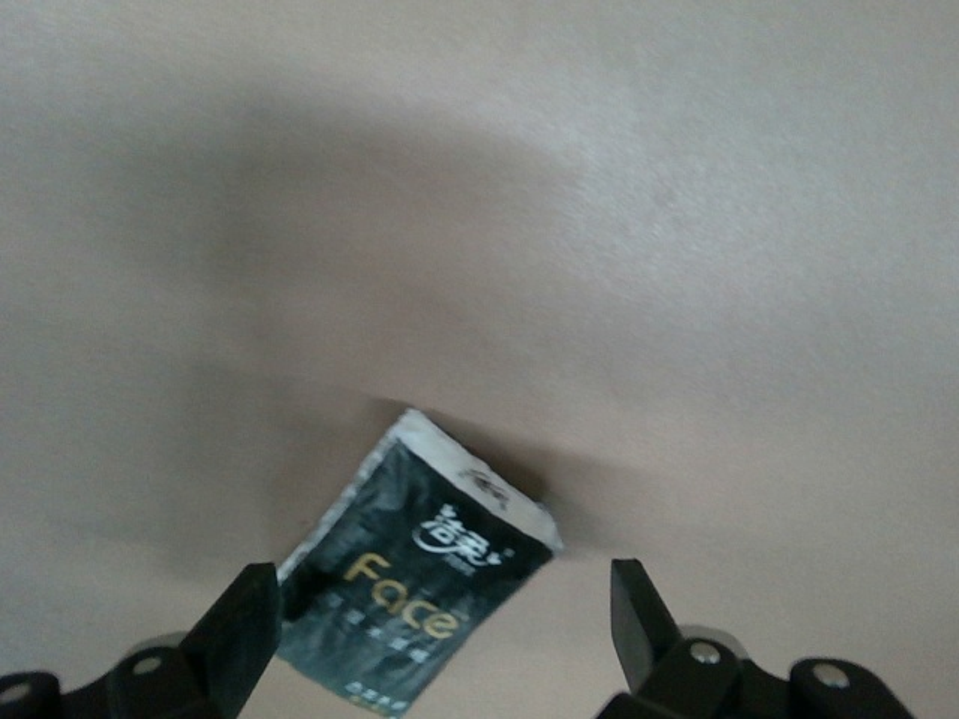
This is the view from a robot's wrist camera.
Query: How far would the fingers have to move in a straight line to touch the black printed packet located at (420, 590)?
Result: 0.018 meters
